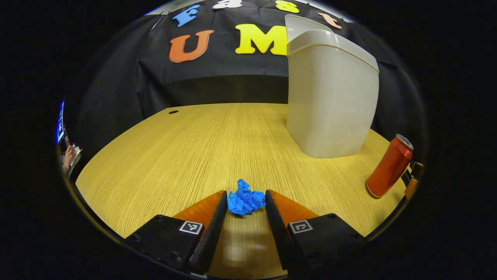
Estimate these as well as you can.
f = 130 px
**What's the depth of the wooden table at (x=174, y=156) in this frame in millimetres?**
roughly 215 millimetres

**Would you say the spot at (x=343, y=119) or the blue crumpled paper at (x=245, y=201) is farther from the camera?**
the spot at (x=343, y=119)

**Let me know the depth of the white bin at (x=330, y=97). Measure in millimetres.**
roughly 152 millimetres

